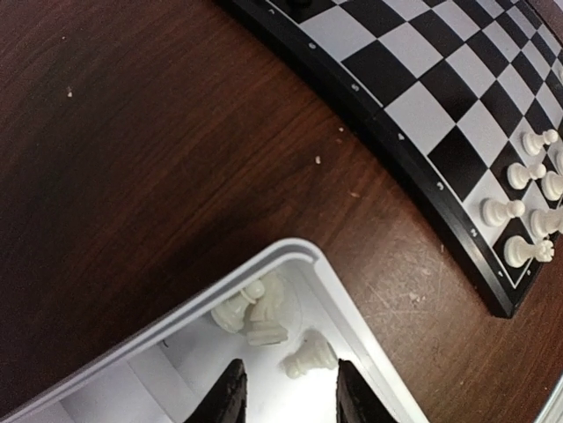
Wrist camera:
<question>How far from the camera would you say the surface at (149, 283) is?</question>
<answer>129 mm</answer>
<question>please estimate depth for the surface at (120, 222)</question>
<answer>130 mm</answer>
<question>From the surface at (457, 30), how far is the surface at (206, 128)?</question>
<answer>177 mm</answer>
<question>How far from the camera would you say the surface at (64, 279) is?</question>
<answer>122 mm</answer>
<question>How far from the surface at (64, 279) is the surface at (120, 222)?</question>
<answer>47 mm</answer>
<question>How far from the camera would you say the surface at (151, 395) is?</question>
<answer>120 mm</answer>
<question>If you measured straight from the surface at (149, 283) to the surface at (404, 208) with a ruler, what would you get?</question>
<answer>134 mm</answer>
